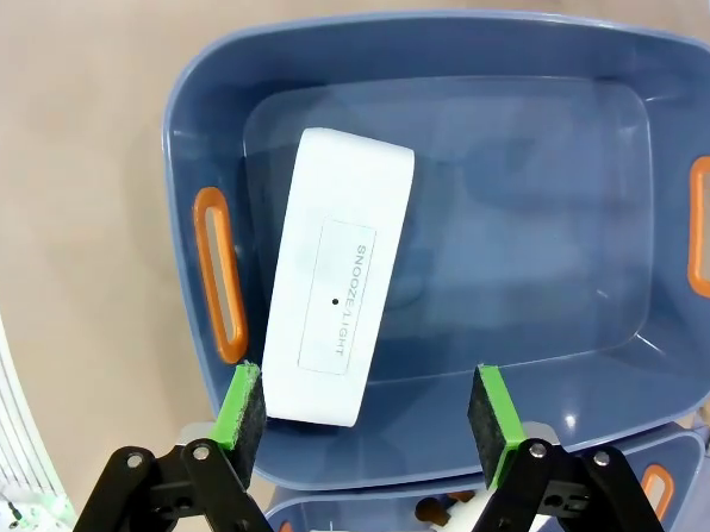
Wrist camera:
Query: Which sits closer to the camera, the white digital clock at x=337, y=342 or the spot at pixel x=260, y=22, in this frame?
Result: The white digital clock at x=337, y=342
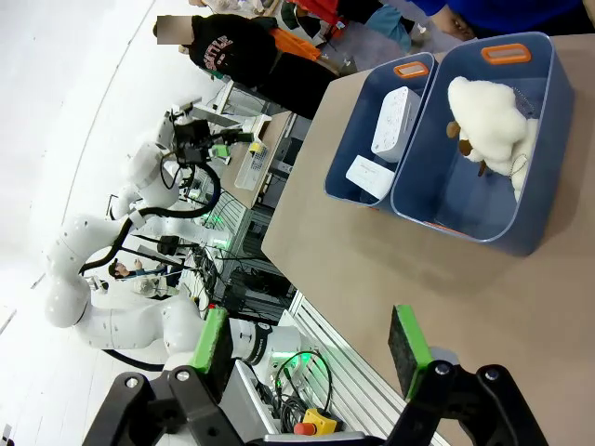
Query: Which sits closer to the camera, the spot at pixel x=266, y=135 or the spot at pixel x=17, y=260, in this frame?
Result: The spot at pixel x=266, y=135
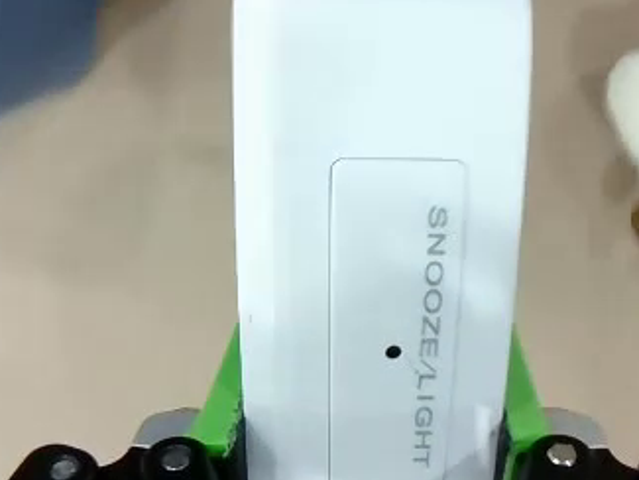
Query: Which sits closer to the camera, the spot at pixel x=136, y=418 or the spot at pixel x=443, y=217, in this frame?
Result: The spot at pixel x=443, y=217
